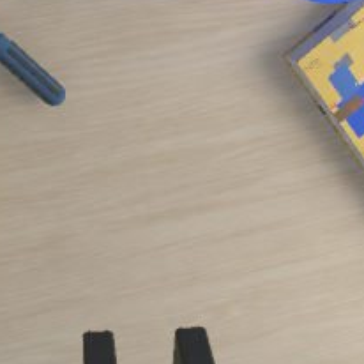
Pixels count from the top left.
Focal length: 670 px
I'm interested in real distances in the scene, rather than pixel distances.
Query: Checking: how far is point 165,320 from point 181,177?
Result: ~10.6 cm
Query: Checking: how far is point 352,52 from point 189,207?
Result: ~13.7 cm
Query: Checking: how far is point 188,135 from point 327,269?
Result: ~15.1 cm
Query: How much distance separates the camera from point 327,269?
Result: ~49.7 cm
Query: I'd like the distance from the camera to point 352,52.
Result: ~41.7 cm
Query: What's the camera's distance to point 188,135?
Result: ~42.3 cm
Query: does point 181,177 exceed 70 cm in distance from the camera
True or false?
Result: false
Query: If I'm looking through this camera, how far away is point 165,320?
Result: ~47.0 cm
